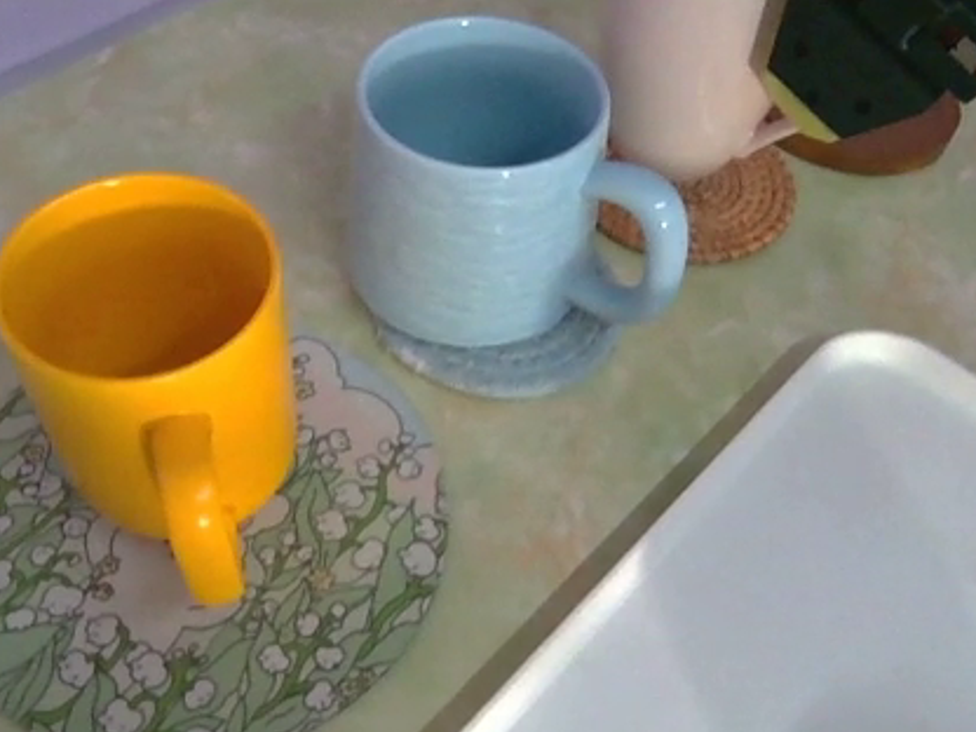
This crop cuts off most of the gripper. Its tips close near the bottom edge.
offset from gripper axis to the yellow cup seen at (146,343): 10.2 centimetres left and 5.9 centimetres down
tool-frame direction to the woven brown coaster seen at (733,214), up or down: down
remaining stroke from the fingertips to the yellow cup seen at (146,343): 23.5 centimetres
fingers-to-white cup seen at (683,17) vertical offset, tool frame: 4.5 centimetres up
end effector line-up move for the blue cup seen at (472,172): 1.3 centimetres right and 0.2 centimetres up
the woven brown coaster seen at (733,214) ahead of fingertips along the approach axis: 34.6 centimetres
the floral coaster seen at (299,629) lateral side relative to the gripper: left
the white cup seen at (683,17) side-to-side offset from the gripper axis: 8.6 centimetres right
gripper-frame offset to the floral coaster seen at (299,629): 4.3 centimetres left, 13.2 centimetres down and 16.6 centimetres forward
